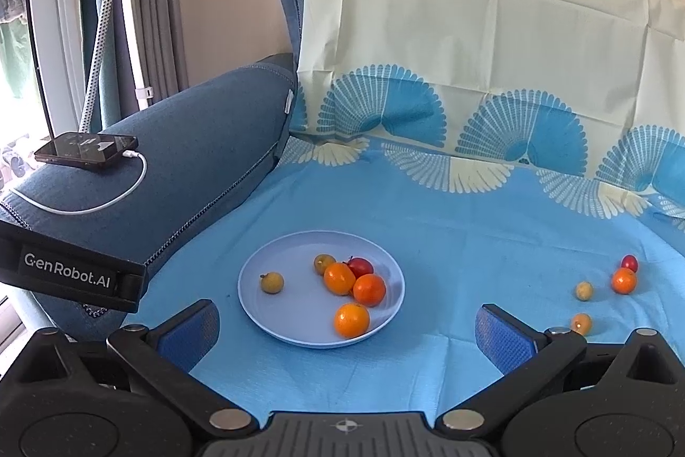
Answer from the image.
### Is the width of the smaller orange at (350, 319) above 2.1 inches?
nope

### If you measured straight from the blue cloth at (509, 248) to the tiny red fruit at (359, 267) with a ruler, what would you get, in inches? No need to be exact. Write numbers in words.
nine inches

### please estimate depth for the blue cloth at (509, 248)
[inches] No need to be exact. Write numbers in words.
twenty-two inches

